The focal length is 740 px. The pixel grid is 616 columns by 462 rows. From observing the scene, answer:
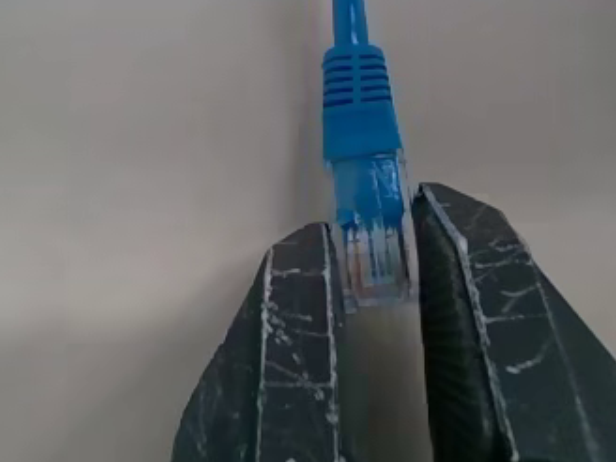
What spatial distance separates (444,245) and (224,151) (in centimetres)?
4.5

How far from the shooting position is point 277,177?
0.362 feet

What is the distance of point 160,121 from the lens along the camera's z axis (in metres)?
0.118

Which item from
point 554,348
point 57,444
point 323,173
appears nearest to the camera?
point 554,348

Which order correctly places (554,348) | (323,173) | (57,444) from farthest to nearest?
(323,173) → (57,444) → (554,348)

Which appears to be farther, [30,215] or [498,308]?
[30,215]

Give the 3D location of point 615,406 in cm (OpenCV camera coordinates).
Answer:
(2.6, 1.5, 6.3)

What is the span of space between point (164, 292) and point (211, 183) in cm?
1.9

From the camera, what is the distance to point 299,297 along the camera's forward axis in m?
0.075

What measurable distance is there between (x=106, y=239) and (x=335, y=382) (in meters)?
0.053

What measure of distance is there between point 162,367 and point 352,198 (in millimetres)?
32

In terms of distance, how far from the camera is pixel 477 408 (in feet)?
0.209

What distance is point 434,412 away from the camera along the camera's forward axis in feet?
0.257

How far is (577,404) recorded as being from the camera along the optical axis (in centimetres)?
6.2

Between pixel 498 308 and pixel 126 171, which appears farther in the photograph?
pixel 126 171

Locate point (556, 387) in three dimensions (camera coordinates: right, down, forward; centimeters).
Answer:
(2.1, 1.3, 6.4)

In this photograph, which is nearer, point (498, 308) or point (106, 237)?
point (498, 308)

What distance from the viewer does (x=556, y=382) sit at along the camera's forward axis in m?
0.064

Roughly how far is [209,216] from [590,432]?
6.2 centimetres

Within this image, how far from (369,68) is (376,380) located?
0.046 m

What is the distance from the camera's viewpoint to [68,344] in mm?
98

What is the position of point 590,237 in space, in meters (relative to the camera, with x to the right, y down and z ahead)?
(0.040, 0.001, 0.106)

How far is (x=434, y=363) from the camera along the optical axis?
7.9 centimetres
